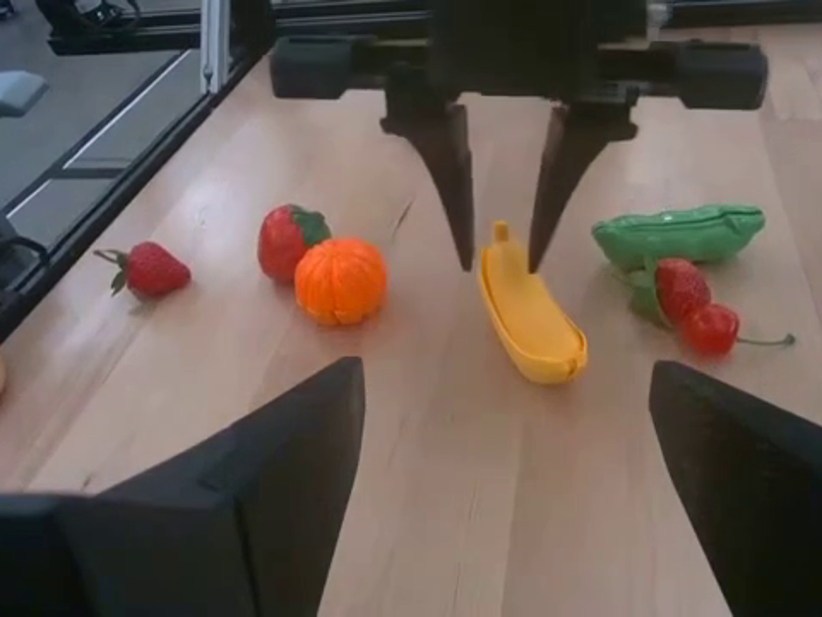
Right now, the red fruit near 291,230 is 25.2 cm from the gripper tips.
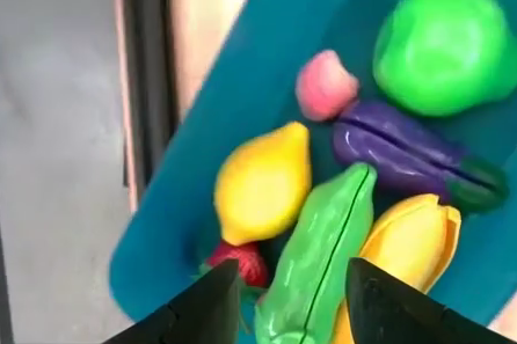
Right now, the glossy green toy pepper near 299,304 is 3.8 cm from the gripper tips.
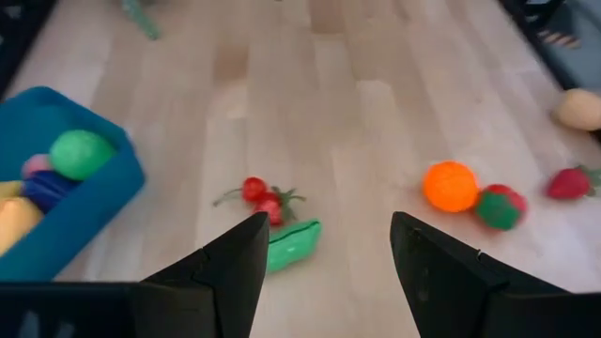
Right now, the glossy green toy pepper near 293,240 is 14.9 cm from the gripper tips.
